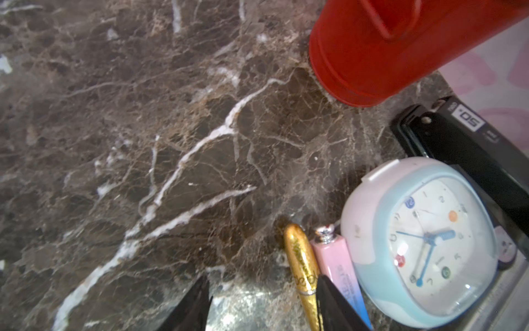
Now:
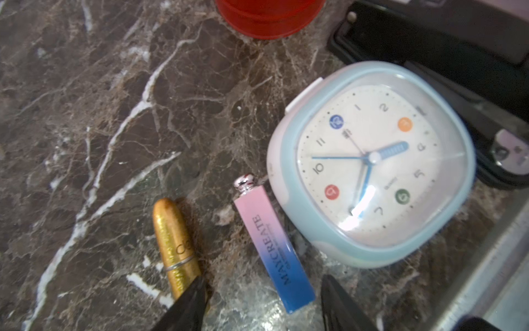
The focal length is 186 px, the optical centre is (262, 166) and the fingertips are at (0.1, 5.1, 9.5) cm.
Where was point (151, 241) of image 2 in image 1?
[212, 273]
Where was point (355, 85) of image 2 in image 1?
[432, 179]
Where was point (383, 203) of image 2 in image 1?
[433, 276]
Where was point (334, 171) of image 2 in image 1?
[403, 242]
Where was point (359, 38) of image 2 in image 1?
[421, 133]
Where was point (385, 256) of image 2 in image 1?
[435, 320]
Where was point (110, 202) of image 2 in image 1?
[171, 224]
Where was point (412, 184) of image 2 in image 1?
[452, 264]
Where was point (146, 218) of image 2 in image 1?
[210, 248]
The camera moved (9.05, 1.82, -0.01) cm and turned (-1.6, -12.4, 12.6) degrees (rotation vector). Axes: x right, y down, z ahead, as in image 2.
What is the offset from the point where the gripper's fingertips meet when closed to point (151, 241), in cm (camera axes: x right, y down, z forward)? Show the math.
In image 1: (212, 273)
Lens distortion: small
Without the rotation = (212, 273) rotated by (1.6, 12.4, -12.6) degrees = (276, 268)
Parallax in x = 276 − 151 = 125 px
Pixels from centre = 276 − 262 = 14 px
Depth = (focal length × move right − pixels from centre × move ahead) ÷ parallax = (186 × 9.05 − 14 × (-0.01)) ÷ 125 = (1683.3 − (-0.14)) ÷ 125 = 1683.44 ÷ 125 = 13.5 cm
Right of the camera ≈ -8.1 cm
Down from the camera ≈ 5.0 cm
From the fingertips = (right, down, depth) − fingertips = (-8.1, 5.0, 13.5) − (0.1, 5.1, 9.5) = (-8.2, -0.1, 4.0) cm
Between the fingers? no
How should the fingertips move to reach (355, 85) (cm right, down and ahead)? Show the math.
In image 1: (432, 179)
Lens distortion: small
Without the rotation = (432, 179) rotated by (1.6, 12.4, -12.6) degrees = (524, 124)
Parallax in x = 524 − 355 = 169 px
Pixels from centre = 524 − 262 = 262 px
Depth = (focal length × move right − pixels from centre × move ahead) ÷ parallax = (186 × 9.05 − 262 × (-0.01)) ÷ 169 = (1683.3 − (-2.62)) ÷ 169 = 1685.92 ÷ 169 = 10.0 cm
Right of the camera ≈ 5.0 cm
Down from the camera ≈ -4.0 cm
From the fingertips = (right, down, depth) − fingertips = (5.0, -4.0, 10.0) − (0.1, 5.1, 9.5) = (4.9, -9.1, 0.5) cm
Between the fingers? no
